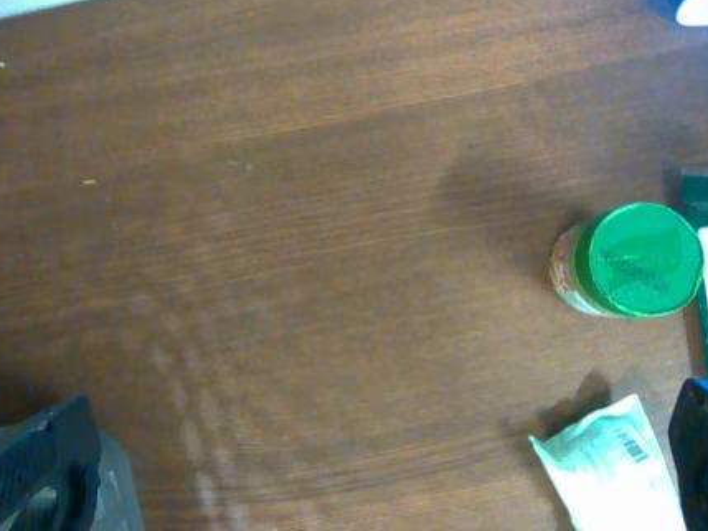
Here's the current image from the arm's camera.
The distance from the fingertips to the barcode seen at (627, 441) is 31.5 centimetres.
